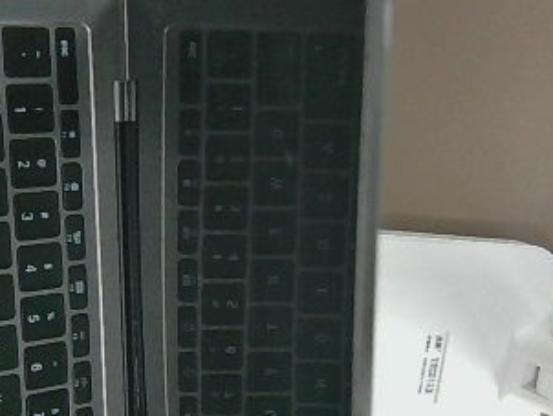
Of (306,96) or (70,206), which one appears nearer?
(306,96)

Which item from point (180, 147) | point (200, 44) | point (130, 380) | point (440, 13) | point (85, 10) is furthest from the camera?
point (440, 13)

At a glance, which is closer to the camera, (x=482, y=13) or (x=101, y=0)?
(x=101, y=0)

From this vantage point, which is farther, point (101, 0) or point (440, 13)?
point (440, 13)

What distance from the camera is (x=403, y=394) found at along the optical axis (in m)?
0.392

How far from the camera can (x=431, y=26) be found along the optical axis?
39.1cm

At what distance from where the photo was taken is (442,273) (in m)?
0.393

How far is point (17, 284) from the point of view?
0.306 m

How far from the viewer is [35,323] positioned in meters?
0.311

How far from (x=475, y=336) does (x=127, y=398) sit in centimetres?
17.0

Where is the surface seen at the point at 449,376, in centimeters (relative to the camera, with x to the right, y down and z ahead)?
(8.1, 8.0, 40.3)

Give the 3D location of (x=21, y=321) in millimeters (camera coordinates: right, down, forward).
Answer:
(-95, 42, 309)

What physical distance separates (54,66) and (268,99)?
129 mm

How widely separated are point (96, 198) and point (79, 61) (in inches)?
1.99

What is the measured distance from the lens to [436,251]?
0.390m

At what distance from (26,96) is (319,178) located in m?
0.160

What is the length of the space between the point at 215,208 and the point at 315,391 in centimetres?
7.6

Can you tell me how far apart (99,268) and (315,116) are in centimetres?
16.9

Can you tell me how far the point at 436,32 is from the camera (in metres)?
0.392

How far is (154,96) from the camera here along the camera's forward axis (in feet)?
0.964

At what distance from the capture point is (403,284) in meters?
0.384

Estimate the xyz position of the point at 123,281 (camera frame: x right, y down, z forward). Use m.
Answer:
(-0.060, 0.029, 0.327)

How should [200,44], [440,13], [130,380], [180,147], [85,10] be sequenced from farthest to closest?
[440,13]
[130,380]
[85,10]
[180,147]
[200,44]
